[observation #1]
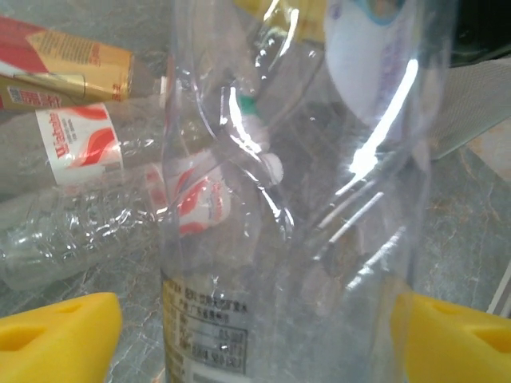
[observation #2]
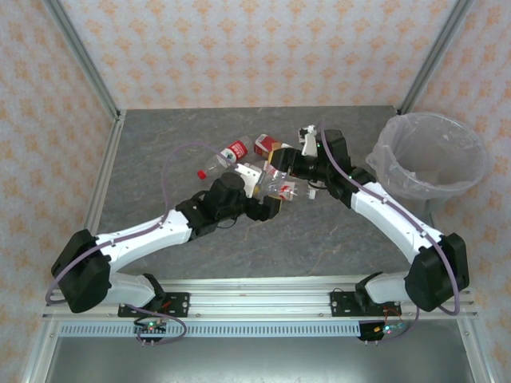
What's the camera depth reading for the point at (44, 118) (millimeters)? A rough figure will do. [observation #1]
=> 227 millimeters
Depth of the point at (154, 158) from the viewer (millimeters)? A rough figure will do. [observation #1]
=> 259 millimeters
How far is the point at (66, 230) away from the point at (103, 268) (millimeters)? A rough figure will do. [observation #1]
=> 60 millimeters
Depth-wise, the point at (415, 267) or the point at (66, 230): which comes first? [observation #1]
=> the point at (66, 230)
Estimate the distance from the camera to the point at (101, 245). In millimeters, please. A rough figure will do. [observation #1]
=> 208 millimeters
